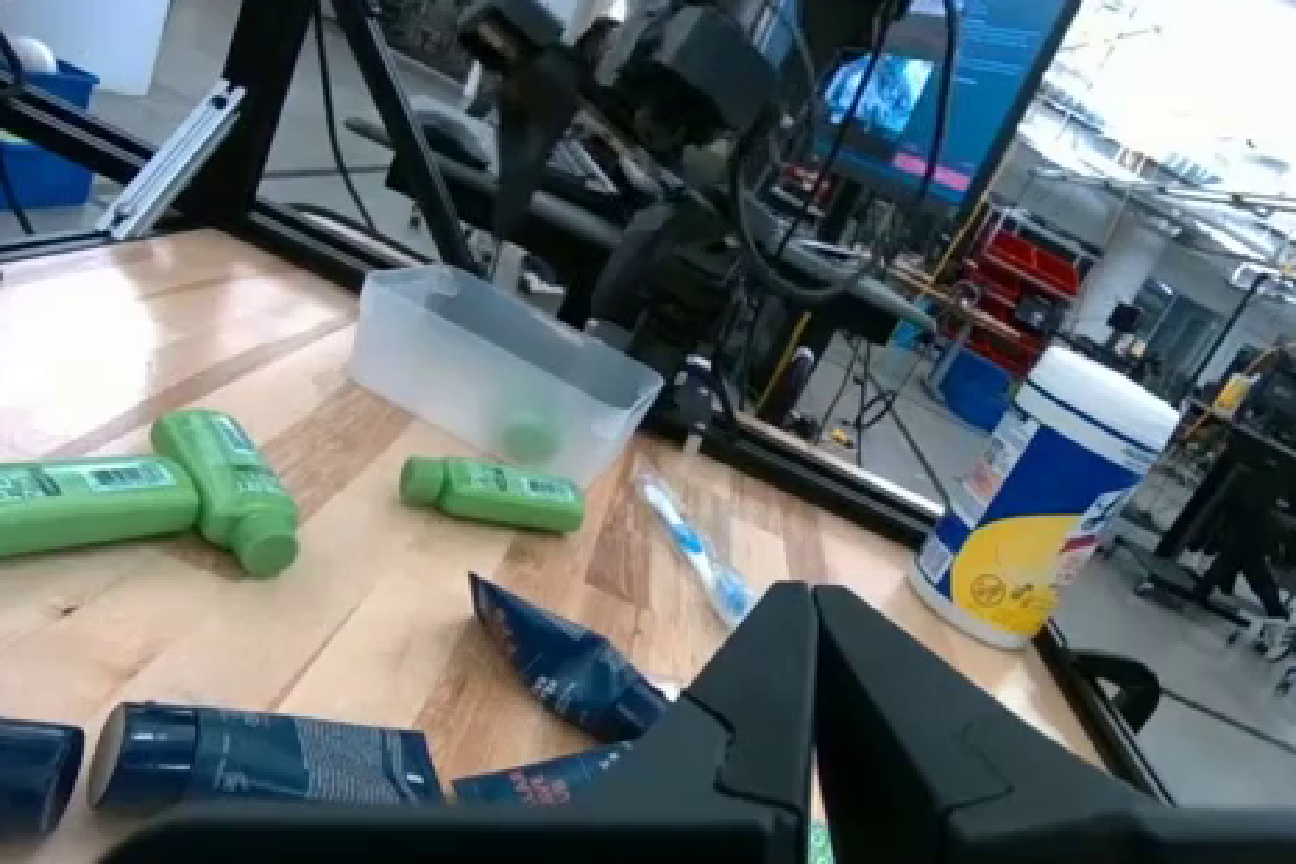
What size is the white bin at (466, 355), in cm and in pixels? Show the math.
Actual size ≈ 18.3 cm
Edges: (359, 301), (627, 439)
Apparent size = √((627 − 359)² + (439 − 301)²) = 301 px
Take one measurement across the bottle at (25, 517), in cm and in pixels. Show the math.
Actual size ≈ 3.3 cm
Edges: (22, 463), (27, 552)
Apparent size = √((27 − 22)² + (552 − 463)²) = 89 px
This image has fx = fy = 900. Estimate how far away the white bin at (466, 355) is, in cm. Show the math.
Depth = focal length × actual size ÷ apparent size = 900 × 18.3 ÷ 301 = 54.7 cm
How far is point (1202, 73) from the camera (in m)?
4.95
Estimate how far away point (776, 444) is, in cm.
80.6
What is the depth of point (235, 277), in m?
0.63
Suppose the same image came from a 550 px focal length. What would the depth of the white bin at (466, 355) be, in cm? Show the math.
Depth = focal length × actual size ÷ apparent size = 550 × 18.3 ÷ 301 = 33.4 cm
